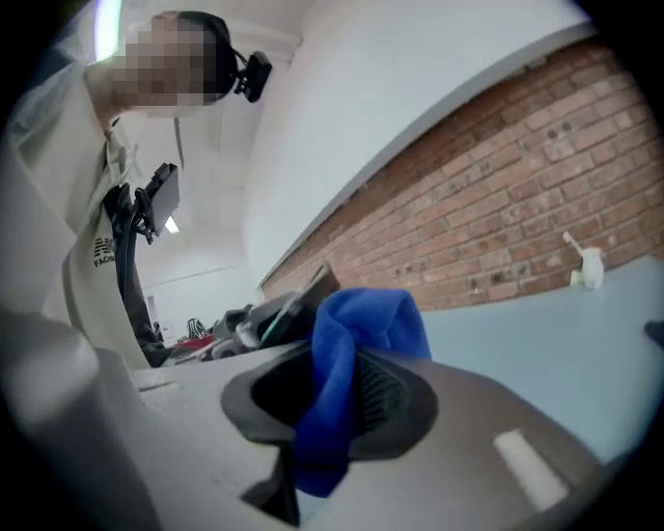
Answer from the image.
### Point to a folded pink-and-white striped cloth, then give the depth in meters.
folded pink-and-white striped cloth not visible

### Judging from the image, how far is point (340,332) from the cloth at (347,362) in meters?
around 0.019 m

